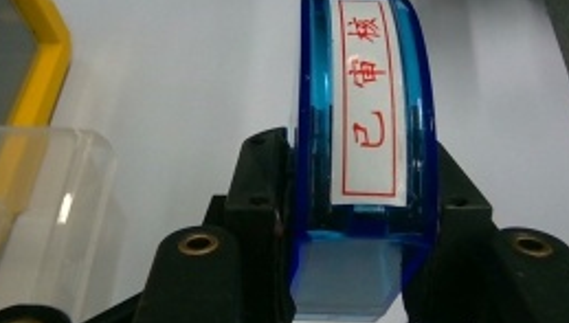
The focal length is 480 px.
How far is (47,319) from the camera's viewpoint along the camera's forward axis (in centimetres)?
6.1

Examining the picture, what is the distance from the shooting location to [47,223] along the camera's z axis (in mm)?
283

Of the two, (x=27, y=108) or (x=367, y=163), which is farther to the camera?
(x=27, y=108)

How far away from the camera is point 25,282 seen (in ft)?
0.866

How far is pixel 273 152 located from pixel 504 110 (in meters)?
0.271

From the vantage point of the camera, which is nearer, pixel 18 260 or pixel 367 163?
pixel 367 163

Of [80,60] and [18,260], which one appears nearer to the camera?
[18,260]

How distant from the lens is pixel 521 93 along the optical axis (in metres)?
0.326

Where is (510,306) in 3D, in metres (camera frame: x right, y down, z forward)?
(0.030, 0.019, 0.063)

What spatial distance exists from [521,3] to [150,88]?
0.957ft

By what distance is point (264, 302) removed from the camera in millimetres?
83

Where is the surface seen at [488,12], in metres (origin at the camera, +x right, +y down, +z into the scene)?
(0.158, -0.116, 0.364)

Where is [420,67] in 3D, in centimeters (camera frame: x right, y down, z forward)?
(2.2, -1.6, 7.8)

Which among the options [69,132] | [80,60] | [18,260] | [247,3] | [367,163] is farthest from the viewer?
[247,3]

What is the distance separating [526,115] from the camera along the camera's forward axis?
1.041ft

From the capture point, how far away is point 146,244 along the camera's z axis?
0.906 feet

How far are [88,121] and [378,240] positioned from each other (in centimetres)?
29.0

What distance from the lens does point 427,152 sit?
7.3 centimetres

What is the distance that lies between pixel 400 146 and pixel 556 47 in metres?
0.341

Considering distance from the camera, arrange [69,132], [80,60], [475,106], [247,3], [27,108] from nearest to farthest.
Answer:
[69,132], [27,108], [475,106], [80,60], [247,3]

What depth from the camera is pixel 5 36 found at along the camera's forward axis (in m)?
0.280

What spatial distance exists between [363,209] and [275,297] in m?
0.025

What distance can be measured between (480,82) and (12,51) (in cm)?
30.5
